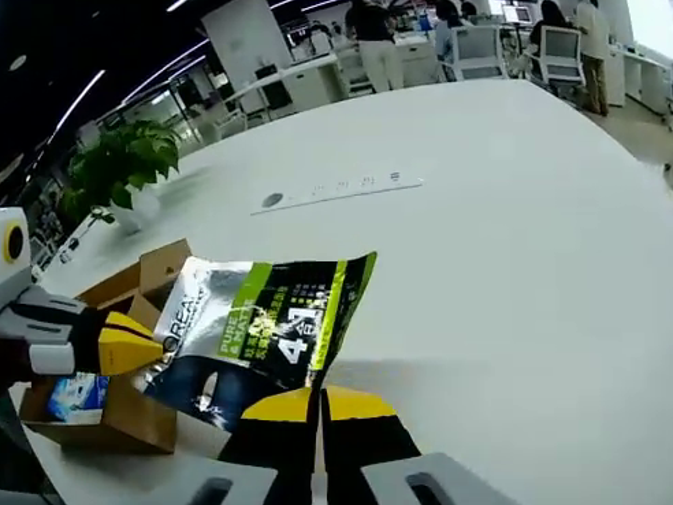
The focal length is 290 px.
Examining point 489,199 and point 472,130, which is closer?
point 489,199

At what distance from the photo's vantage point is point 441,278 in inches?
10.57

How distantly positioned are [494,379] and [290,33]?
6241mm

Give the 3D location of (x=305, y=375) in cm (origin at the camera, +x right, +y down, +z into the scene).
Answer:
(-1.6, 6.5, 14.2)

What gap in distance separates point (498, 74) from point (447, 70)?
1.435ft

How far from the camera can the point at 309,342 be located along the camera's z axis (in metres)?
0.153

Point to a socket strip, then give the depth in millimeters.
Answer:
(337, 190), 444 millimeters

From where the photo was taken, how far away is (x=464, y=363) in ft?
0.661

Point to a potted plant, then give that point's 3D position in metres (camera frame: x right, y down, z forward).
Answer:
(123, 158), at (-0.501, -0.232, 0.522)

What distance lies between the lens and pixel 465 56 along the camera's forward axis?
5.719 ft

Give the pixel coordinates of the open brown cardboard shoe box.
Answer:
(132, 411)

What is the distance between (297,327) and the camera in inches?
6.33

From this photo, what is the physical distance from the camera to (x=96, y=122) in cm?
394.6

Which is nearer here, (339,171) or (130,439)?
(130,439)

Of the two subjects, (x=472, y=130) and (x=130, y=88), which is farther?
(x=130, y=88)

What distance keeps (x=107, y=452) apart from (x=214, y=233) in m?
0.398

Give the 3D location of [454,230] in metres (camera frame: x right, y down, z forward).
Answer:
(0.134, -0.025, 0.307)

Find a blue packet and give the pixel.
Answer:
(80, 397)

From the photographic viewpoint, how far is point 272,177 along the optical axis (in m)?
0.564

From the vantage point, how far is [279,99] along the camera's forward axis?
419.4cm

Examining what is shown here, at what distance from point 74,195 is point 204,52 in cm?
564.9
